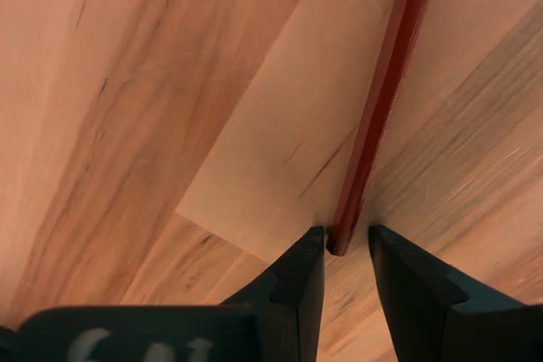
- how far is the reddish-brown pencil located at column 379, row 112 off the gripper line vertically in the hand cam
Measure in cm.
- up: 4.4cm
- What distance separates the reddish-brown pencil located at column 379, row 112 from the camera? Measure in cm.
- 8.4cm
